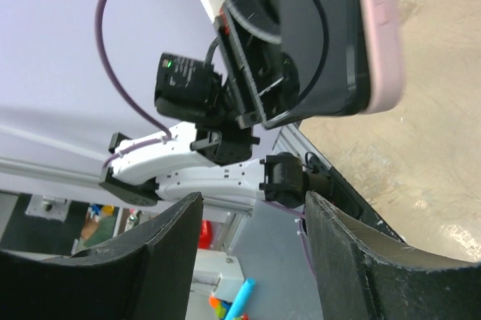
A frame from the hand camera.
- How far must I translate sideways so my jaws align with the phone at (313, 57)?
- Close to 3.0 centimeters to the right.
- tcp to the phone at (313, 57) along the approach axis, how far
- Something like 4.7 centimeters.
